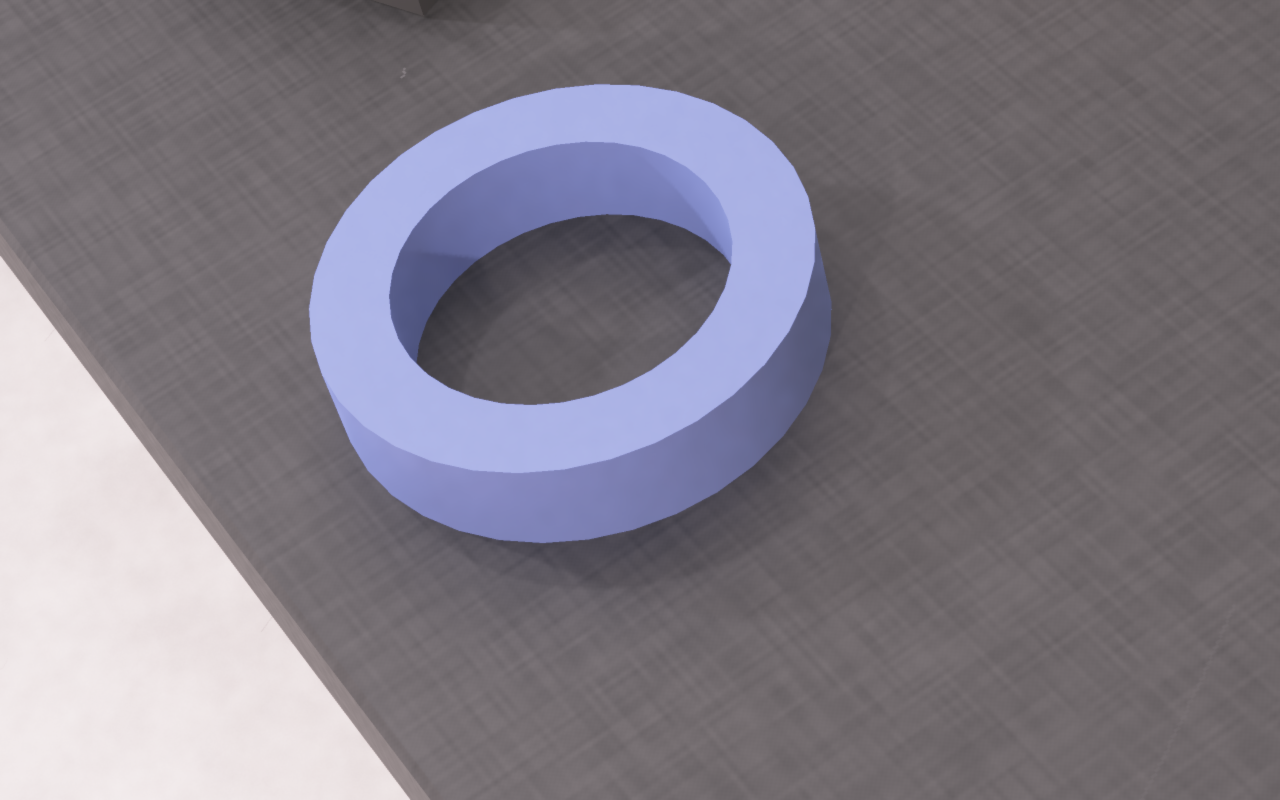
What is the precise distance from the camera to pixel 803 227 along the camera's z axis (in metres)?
0.669

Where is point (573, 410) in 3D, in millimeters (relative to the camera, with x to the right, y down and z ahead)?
(-14, 2, 649)

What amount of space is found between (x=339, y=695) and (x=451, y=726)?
0.136 feet

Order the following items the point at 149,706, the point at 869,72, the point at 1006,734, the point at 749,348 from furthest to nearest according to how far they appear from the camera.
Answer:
the point at 149,706
the point at 869,72
the point at 749,348
the point at 1006,734

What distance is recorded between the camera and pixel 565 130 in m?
0.702

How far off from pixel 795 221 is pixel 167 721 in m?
1.127

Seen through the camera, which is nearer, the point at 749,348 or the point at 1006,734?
the point at 1006,734

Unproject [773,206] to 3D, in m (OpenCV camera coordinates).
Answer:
(0.029, -0.042, 0.675)

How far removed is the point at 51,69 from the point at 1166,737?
346 millimetres

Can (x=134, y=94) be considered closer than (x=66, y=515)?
Yes

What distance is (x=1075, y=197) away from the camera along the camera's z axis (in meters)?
0.692

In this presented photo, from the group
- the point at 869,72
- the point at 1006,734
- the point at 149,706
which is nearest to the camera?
the point at 1006,734

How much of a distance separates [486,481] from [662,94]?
4.32 inches

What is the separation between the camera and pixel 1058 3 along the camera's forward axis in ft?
2.403

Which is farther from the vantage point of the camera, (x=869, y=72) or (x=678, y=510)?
(x=869, y=72)

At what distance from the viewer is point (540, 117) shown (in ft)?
2.319

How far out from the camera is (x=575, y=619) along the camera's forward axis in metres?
0.645

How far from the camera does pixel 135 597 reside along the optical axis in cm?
179.9

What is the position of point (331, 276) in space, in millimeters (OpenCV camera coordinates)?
(-68, -27, 687)

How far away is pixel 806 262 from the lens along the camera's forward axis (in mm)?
663

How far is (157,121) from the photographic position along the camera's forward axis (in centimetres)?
76.7

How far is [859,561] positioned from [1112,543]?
0.051 m
